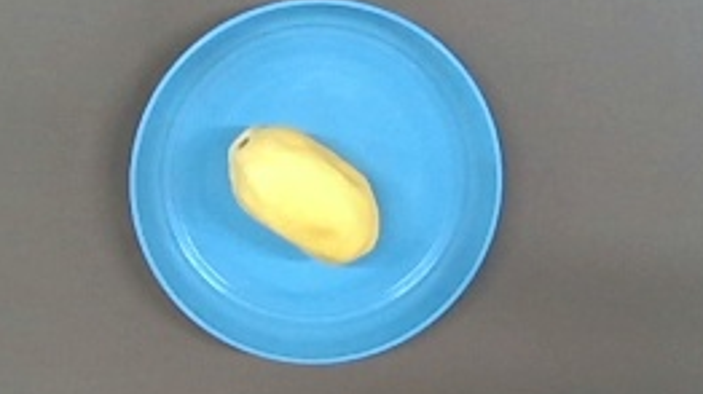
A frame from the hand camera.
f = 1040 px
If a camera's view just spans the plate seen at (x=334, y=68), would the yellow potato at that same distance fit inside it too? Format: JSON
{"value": "yes"}

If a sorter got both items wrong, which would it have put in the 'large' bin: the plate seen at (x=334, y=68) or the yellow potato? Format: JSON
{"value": "the yellow potato"}

